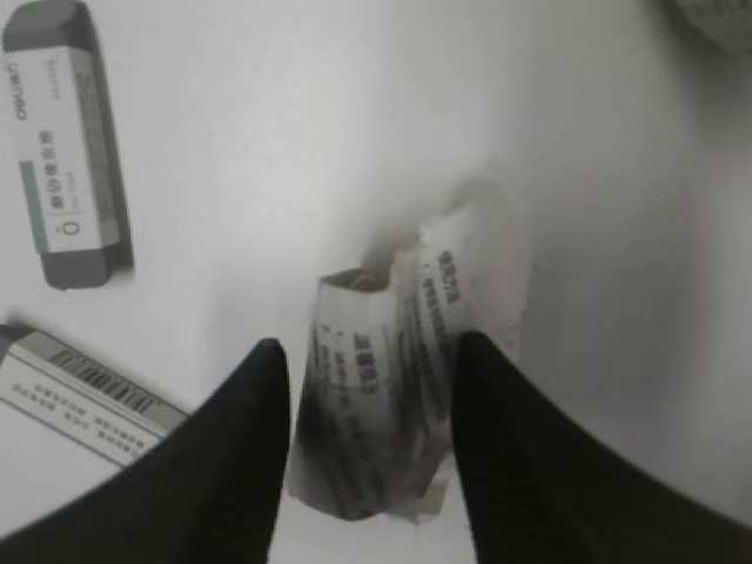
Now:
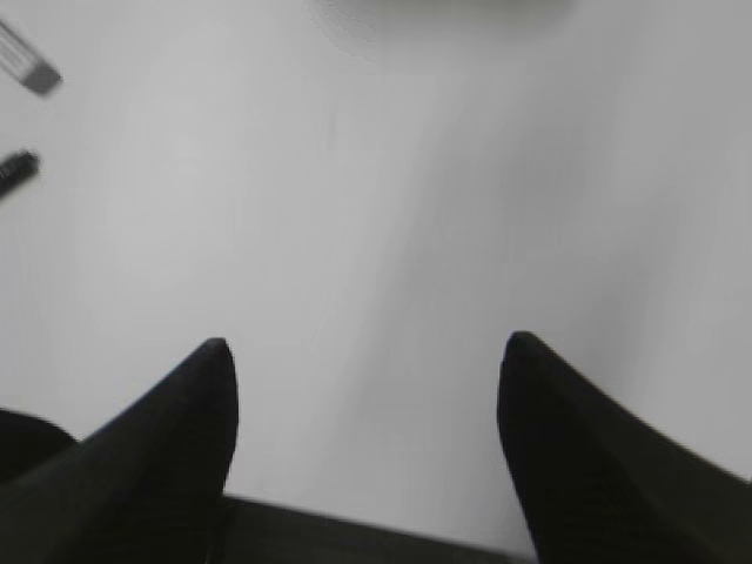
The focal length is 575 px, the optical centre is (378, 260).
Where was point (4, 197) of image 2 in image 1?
out of view
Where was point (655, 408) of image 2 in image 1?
out of view
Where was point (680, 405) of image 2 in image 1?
out of view
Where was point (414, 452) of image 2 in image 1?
out of view
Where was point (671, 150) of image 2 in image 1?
out of view
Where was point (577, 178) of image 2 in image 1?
out of view
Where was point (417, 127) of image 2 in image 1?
out of view
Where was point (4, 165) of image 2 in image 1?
out of view
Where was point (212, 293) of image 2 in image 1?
out of view
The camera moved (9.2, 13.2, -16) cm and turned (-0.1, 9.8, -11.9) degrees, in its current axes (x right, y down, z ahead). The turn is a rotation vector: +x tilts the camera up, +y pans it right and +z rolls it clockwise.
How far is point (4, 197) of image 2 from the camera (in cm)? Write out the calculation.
Same point in image 1: out of view, so can't triangulate
Depth ≈ 30.9 cm
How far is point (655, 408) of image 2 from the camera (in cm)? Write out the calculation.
Same point in image 1: out of view, so can't triangulate
Depth ≈ 36.5 cm
